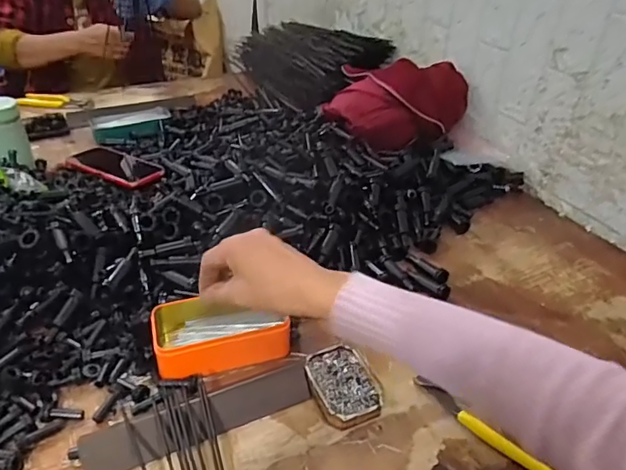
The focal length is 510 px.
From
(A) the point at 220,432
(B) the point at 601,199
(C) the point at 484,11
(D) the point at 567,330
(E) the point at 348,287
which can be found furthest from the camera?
(C) the point at 484,11

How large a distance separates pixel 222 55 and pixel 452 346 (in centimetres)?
173.4

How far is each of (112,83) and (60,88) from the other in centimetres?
16.8

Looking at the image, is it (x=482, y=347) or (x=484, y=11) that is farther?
(x=484, y=11)

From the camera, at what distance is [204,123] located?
0.97 meters

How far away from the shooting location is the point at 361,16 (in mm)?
1124

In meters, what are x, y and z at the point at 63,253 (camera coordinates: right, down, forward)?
(-0.297, 0.021, 0.611)

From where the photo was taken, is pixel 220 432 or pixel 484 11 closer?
pixel 220 432

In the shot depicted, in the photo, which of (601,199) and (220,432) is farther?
(601,199)

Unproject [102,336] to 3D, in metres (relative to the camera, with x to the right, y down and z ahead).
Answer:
(-0.231, 0.112, 0.565)

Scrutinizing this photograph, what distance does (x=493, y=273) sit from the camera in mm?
686

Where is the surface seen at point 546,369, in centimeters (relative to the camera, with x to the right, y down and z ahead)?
(15.5, 8.9, 34.1)

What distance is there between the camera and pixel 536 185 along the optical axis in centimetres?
82.5

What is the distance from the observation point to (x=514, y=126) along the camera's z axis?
0.83 metres

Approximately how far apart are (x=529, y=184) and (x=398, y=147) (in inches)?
8.58

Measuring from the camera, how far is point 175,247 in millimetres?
634

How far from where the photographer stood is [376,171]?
76.3 cm

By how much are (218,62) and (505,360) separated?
5.787 ft

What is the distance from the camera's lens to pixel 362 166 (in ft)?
2.57

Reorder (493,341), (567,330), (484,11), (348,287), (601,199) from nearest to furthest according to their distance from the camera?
(493,341) < (348,287) < (567,330) < (601,199) < (484,11)

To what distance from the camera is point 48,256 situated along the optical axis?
0.60 metres

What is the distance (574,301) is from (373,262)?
0.25 meters

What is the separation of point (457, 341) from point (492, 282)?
313mm
